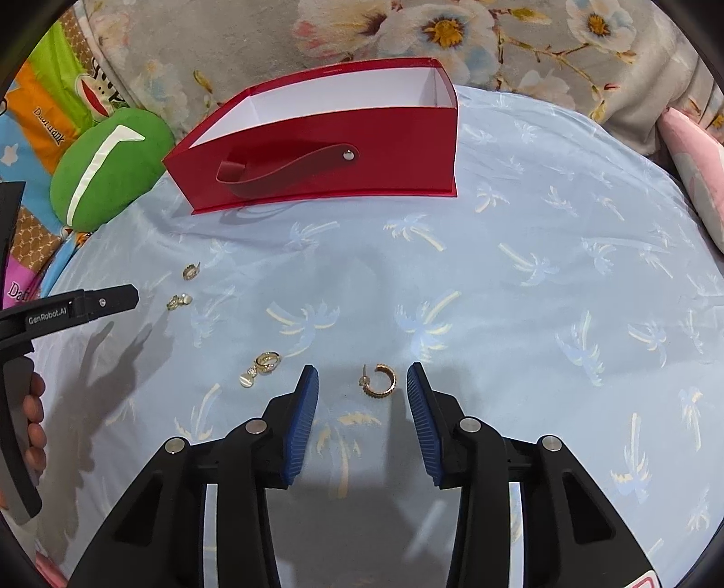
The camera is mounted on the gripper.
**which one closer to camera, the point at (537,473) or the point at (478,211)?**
the point at (537,473)

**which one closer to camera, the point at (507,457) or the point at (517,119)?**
the point at (507,457)

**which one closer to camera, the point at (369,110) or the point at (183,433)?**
the point at (183,433)

